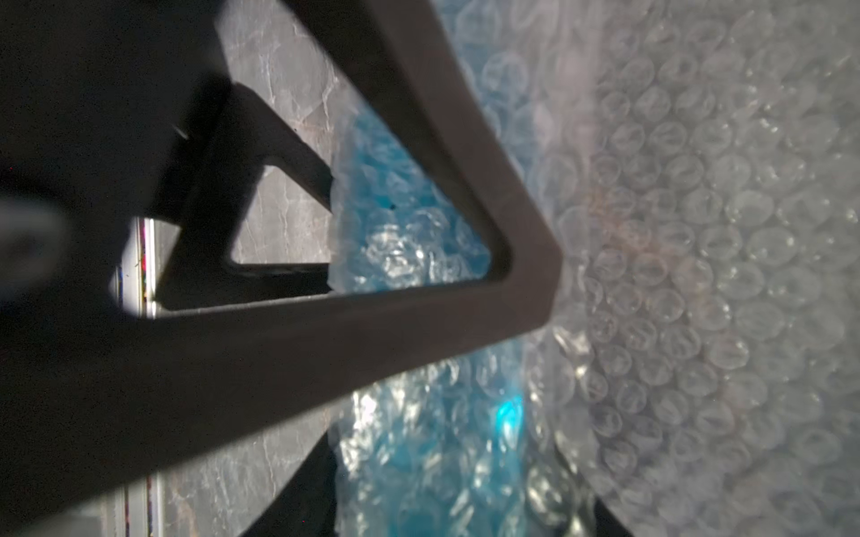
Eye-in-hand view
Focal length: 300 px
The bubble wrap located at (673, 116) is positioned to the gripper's right.
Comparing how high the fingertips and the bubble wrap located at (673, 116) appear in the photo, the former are lower.
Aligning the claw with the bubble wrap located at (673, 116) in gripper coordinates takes 7.3 centimeters to the right and 8.4 centimeters up.
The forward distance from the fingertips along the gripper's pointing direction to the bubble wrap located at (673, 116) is 3.8 centimeters.
